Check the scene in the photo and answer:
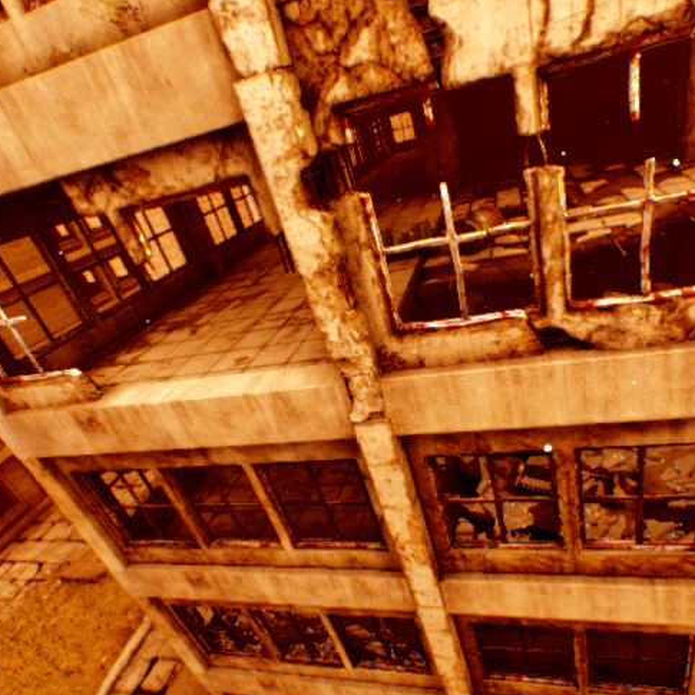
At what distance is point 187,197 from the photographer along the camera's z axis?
4194 mm

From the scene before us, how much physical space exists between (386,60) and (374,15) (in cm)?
26

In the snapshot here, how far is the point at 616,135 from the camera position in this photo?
43.5ft

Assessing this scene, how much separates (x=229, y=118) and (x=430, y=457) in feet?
11.9

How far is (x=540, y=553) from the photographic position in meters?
5.03

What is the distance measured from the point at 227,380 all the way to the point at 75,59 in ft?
10.0

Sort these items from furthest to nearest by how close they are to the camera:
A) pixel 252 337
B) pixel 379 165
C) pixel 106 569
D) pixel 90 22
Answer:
pixel 379 165 → pixel 106 569 → pixel 252 337 → pixel 90 22

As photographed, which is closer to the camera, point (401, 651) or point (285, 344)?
point (285, 344)

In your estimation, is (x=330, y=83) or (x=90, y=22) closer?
(x=330, y=83)

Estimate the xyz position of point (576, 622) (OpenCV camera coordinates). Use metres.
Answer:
(2.92, 3.51, 5.44)

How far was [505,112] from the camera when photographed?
1568 centimetres

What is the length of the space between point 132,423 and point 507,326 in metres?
4.39

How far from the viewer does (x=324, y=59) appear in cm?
331

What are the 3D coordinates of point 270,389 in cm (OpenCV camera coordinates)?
(-77, 44, 480)

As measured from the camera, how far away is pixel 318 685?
782cm

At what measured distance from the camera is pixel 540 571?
5.16 meters

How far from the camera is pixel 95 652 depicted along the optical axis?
44.4 feet

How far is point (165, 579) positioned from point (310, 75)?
23.8 feet

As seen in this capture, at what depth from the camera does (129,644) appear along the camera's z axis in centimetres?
1370

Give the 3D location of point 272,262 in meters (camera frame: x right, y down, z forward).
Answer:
(-1.57, -1.82, 10.26)

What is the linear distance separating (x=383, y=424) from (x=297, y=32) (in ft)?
10.6

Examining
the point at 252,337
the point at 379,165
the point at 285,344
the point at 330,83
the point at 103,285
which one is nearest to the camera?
the point at 330,83
